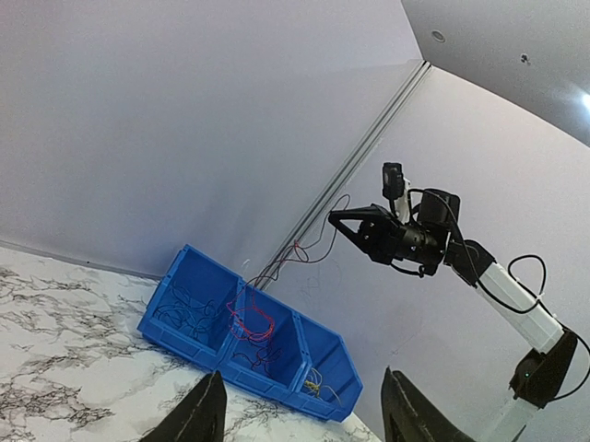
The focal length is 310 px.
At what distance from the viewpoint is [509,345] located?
1.915ft

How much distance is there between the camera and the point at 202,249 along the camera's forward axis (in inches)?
29.59

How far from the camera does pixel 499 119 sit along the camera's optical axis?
0.725 metres

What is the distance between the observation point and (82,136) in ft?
1.366

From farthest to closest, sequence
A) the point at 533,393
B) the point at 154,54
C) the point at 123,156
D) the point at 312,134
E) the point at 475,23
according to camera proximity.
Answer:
1. the point at 475,23
2. the point at 312,134
3. the point at 123,156
4. the point at 154,54
5. the point at 533,393

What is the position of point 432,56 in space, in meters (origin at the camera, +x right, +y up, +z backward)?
(1.174, 1.520, -2.320)

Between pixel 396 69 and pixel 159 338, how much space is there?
91.8 centimetres

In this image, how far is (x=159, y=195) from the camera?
58.9 cm

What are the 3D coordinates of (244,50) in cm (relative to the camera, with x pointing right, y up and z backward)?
(-10.7, 33.7, -52.0)

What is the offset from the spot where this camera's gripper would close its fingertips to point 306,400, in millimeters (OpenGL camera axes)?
(10, -284, -449)

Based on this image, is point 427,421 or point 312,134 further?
point 312,134

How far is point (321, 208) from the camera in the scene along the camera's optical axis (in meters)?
0.949

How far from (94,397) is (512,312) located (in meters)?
0.619

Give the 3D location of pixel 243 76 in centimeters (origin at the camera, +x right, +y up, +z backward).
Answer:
(-11.2, 29.5, -55.6)

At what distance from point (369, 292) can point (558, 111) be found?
2153 mm

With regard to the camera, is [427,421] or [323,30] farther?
[323,30]

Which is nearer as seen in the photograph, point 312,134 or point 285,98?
point 285,98

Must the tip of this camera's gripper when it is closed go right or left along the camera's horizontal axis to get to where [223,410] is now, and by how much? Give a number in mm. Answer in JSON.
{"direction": "left", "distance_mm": 28}

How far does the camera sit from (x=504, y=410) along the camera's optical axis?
1.219 feet

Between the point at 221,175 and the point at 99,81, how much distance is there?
33.7 centimetres

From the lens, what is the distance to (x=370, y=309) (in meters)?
0.797

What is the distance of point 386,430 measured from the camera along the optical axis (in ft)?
0.272

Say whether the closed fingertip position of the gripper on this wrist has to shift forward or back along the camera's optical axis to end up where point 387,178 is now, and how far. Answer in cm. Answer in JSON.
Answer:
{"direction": "forward", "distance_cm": 35.7}

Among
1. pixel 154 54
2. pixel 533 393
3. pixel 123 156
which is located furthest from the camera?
pixel 123 156

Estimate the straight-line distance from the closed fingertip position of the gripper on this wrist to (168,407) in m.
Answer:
0.417

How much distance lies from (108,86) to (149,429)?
0.520 metres

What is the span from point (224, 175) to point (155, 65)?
0.958 ft
